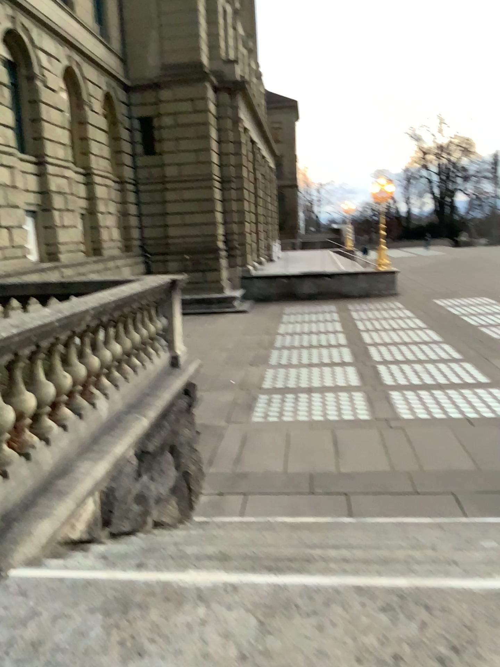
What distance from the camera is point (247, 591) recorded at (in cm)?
240

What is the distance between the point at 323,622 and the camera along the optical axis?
2182 millimetres

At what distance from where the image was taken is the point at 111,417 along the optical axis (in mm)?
4656

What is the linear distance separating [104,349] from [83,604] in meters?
2.66

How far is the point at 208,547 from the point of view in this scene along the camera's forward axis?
12.5ft

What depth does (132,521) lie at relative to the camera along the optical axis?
4.54 m

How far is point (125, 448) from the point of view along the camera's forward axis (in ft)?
14.5

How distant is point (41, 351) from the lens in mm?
3668

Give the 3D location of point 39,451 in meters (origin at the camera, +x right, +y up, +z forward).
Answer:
(-1.36, -0.80, 3.57)

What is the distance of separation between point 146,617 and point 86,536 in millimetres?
1589

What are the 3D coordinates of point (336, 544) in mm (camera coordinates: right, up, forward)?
(611, -1532, 3879)

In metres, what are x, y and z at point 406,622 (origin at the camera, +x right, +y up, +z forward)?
(0.62, -1.16, 2.17)

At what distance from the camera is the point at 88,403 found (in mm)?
4402

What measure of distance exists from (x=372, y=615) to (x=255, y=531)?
213 centimetres

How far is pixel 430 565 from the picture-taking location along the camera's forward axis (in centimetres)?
337
